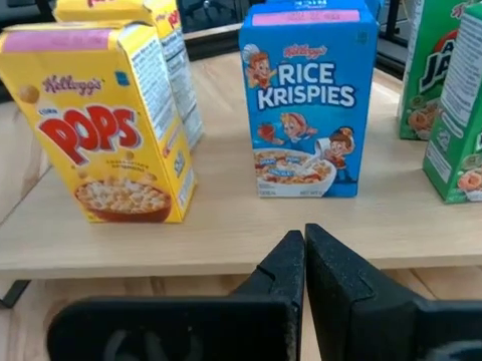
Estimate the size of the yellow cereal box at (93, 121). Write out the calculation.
Physical size ≈ 12.4 cm
Endpoints: (66, 24), (122, 221)
Size in pixels = √((122 - 66)² + (221 - 24)²) = 205 px
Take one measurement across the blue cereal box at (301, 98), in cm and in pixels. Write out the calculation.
Physical size ≈ 6.7 cm
Endpoints: (246, 98), (369, 98)
Size in pixels = 369 - 246 = 123 px
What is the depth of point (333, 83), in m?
0.175
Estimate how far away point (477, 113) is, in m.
0.183
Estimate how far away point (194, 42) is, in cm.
62.4
